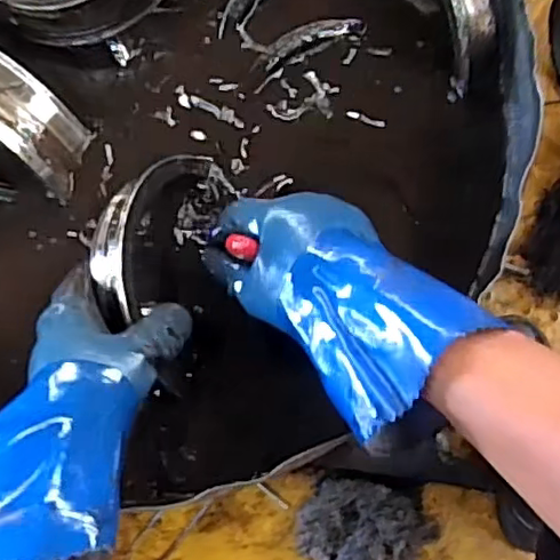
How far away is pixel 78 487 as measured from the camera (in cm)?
33.9

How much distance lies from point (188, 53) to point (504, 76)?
0.253 m

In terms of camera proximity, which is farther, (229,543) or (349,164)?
(229,543)

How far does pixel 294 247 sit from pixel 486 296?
546 millimetres

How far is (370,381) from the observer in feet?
1.173

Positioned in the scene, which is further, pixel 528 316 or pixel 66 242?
pixel 528 316

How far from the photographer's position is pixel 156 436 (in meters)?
0.497

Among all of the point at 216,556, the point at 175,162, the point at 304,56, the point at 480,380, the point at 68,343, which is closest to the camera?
the point at 480,380

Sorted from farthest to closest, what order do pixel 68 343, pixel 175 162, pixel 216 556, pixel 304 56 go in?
pixel 216 556 > pixel 304 56 > pixel 175 162 > pixel 68 343

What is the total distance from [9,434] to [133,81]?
0.312 meters

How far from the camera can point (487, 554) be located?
814 millimetres

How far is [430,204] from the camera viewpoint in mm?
530

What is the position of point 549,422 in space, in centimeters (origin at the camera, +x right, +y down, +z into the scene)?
(12.5, 6.6, 31.1)

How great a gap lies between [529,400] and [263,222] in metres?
0.189

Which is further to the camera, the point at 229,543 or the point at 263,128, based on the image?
the point at 229,543

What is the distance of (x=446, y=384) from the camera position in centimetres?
34.6

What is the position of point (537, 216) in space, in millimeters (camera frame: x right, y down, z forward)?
(342, -84, 899)

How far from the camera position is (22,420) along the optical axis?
0.375m

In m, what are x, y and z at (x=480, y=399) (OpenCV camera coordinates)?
(0.099, 0.059, 0.335)

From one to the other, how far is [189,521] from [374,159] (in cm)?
50.7

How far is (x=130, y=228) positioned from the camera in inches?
17.93

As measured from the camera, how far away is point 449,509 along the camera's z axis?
825mm

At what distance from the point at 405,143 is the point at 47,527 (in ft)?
1.237
